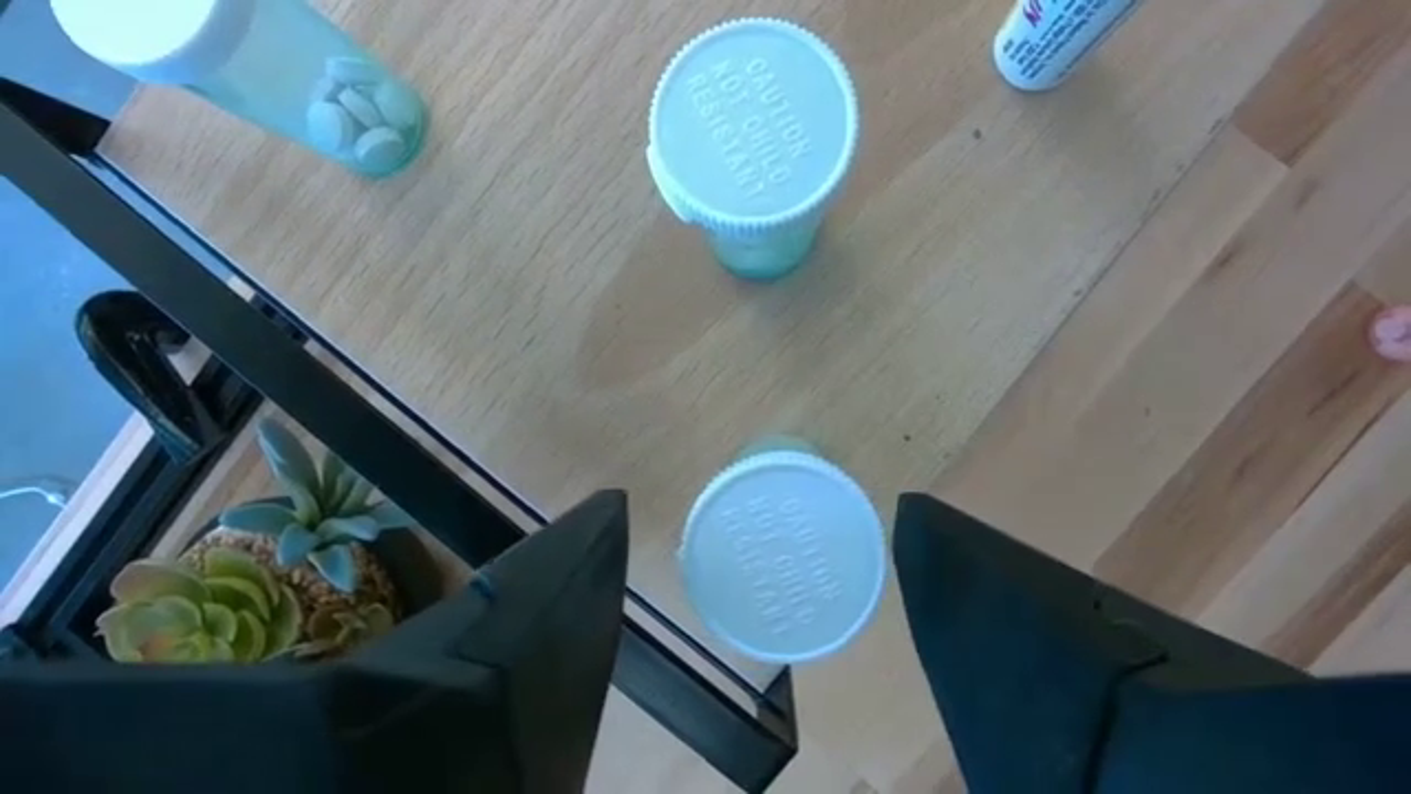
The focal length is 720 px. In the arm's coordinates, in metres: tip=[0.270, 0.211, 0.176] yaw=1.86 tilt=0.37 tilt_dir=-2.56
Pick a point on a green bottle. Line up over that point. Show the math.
Green bottle: at (783, 559)
Where the gripper would land: (776, 527)
Error right in the picture ≈ 0.002 m
Error up in the picture ≈ -0.001 m
Picture right, in the arm's axes = (cos(yaw), sin(yaw)) = (cos(1.86), sin(1.86)) = (-0.285, 0.958)
Picture up, in the arm's axes = (-sin(yaw), cos(yaw)) = (-0.958, -0.285)
Move = error right * picture right + error up * picture up = 0.002 * (-0.285, 0.958) + (-0.001) * (-0.958, -0.285) = (0.000, 0.002) m
Goal = tip + move = (0.270, 0.211) + (0.000, 0.002) = (0.270, 0.213) m
Distance to move = sqrt(0.000^2 + 0.002^2) = 0.002 m
Lined up to begin with (within 0.02 m)? 0.002 < 0.02, so yes
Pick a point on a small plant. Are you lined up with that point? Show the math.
Small plant: at (245, 583)
Where the gripper would land: (776, 527)
Error right in the picture ≈ -0.181 m
Error up in the picture ≈ -0.041 m
Picture right, in the arm's axes = (cos(yaw), sin(yaw)) = (cos(1.86), sin(1.86)) = (-0.285, 0.958)
Picture up, in the arm's axes = (-sin(yaw), cos(yaw)) = (-0.958, -0.285)
Move = error right * picture right + error up * picture up = -0.181 * (-0.285, 0.958) + (-0.041) * (-0.958, -0.285) = (0.091, -0.162) m
Goal = tip + move = (0.270, 0.211) + (0.091, -0.162) = (0.361, 0.049) m
Distance to move = sqrt(0.091^2 + (-0.162)^2) = 0.186 m
Lined up (within 0.02 m)? 0.186 >= 0.02, so no
